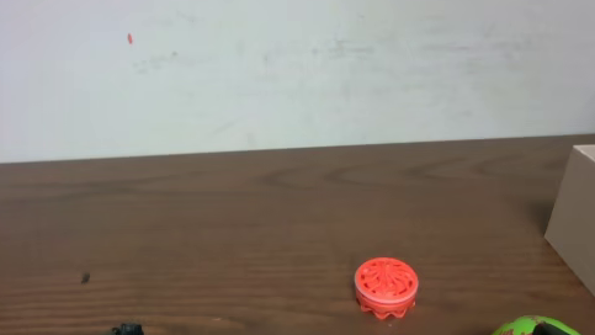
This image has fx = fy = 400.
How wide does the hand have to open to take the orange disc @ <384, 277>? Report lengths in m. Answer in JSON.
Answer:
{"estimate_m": 0.049}
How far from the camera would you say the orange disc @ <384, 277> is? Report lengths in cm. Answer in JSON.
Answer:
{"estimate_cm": 33.3}
